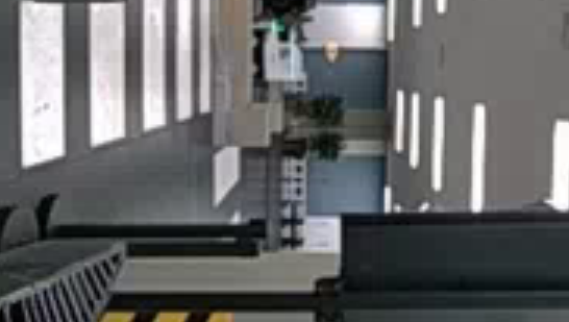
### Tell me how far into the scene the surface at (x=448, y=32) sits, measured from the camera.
Approx. 850.7 cm.

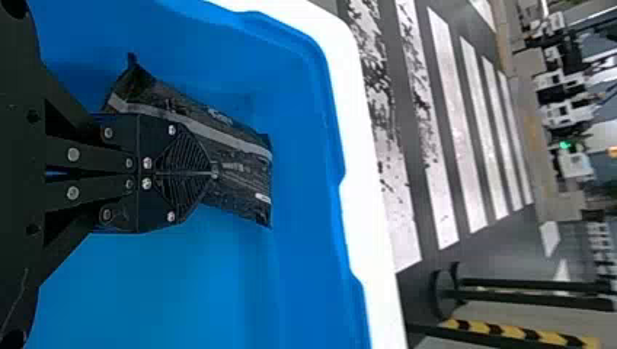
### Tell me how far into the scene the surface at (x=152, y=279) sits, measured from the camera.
Approx. 20.7 cm.

